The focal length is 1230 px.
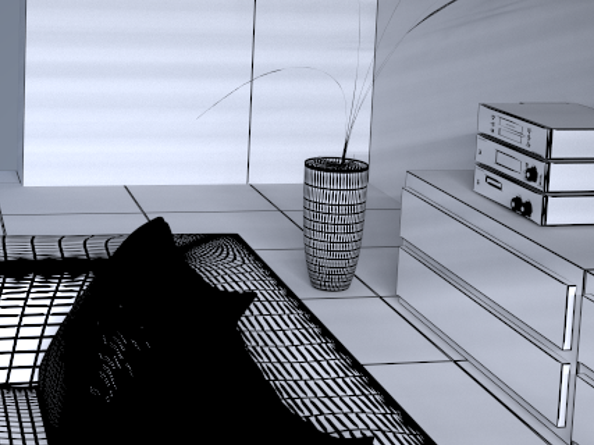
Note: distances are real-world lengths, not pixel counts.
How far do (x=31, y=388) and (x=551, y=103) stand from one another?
227 cm

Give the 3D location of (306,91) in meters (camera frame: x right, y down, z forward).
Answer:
(0.05, -0.63, 5.84)

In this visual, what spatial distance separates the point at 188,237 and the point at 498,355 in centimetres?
111

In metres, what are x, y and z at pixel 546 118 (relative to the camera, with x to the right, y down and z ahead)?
(0.70, -0.30, 3.53)

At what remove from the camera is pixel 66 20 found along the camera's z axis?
17.8ft

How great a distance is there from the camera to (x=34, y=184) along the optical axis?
5568 millimetres

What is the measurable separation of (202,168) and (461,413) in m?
2.70

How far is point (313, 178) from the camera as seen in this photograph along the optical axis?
4.15 m

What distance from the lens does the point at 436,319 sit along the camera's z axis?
12.7ft

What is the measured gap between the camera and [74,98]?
5.52 meters

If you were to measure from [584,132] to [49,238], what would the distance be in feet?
5.04

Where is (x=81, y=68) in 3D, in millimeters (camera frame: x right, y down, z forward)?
(-981, -696, 5499)

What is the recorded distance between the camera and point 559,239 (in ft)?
10.9

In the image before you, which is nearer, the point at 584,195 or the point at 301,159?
the point at 584,195

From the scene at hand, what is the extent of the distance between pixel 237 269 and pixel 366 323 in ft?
5.00

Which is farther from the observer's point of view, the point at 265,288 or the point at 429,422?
the point at 429,422

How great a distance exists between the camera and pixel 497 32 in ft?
15.3

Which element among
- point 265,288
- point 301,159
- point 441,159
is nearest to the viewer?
point 265,288

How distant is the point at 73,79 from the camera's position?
5.50 meters

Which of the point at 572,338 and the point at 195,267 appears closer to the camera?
the point at 195,267

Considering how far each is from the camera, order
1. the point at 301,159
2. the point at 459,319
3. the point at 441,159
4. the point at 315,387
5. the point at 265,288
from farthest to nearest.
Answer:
1. the point at 301,159
2. the point at 441,159
3. the point at 459,319
4. the point at 265,288
5. the point at 315,387

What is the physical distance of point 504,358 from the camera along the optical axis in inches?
136

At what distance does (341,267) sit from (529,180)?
3.12 ft
